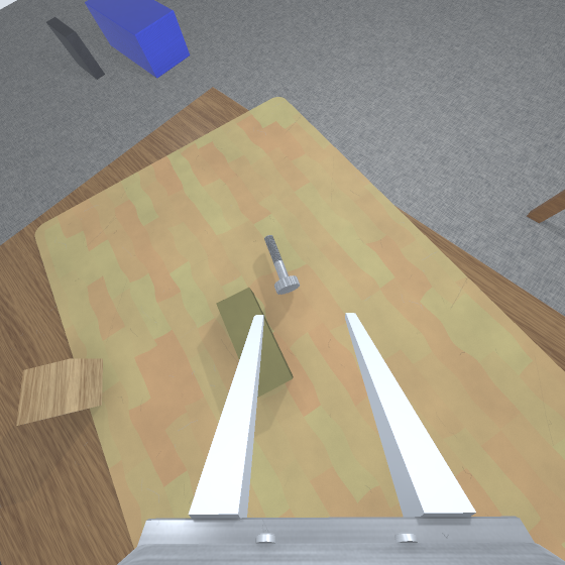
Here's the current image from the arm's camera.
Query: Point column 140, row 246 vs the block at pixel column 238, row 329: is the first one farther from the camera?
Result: Yep
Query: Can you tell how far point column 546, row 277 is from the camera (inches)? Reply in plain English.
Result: Roughly 44.8 inches from the viewpoint.
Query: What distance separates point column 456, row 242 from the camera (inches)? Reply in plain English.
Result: I'd say 48.4 inches.
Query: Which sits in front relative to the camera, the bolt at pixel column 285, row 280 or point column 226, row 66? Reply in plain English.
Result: The bolt at pixel column 285, row 280, it seems.
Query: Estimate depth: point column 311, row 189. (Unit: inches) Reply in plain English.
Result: 12.9 inches or so.
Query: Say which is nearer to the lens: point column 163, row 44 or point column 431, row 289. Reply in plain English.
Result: That's point column 431, row 289.
